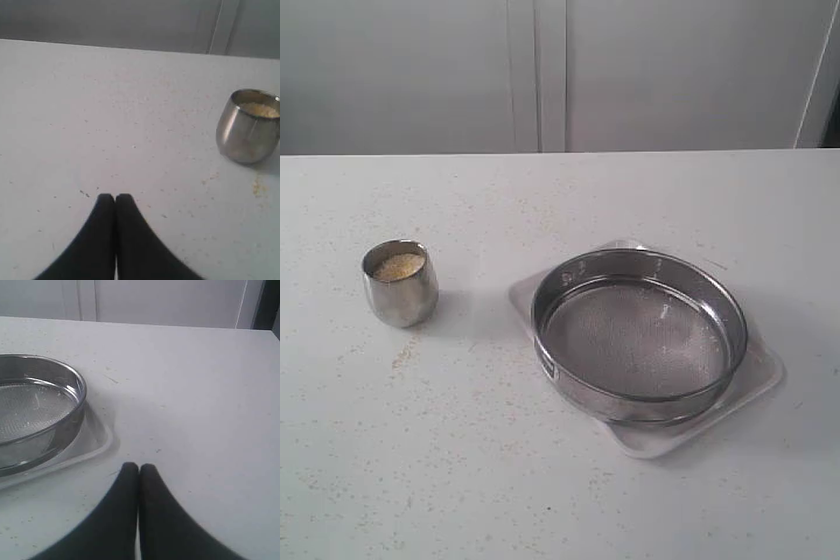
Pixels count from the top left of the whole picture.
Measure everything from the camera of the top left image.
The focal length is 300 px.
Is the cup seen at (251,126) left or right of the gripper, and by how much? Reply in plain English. Just about 0.162 metres to the right.
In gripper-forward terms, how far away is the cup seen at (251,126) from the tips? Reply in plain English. It's 0.234 metres.
